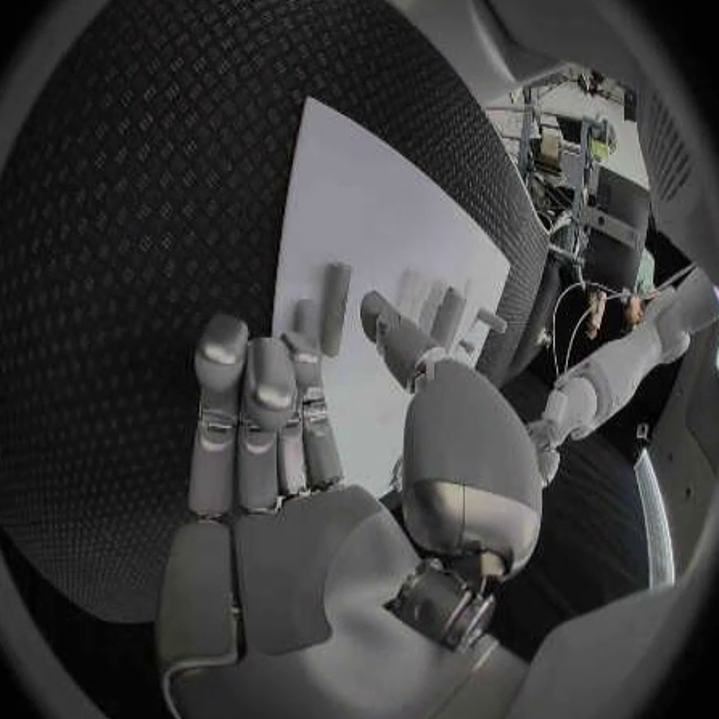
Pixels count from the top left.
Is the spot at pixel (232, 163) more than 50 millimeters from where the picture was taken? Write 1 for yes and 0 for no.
1
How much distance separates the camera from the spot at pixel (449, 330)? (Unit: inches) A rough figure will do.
Approx. 8 inches.
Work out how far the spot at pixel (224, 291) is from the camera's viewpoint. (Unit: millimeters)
Approx. 109 millimeters.
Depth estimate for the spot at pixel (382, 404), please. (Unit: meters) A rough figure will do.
Approx. 0.24 meters.
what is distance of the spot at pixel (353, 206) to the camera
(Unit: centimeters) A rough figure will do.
Approx. 13 centimeters.
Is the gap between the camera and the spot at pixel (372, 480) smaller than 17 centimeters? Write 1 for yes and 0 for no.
0
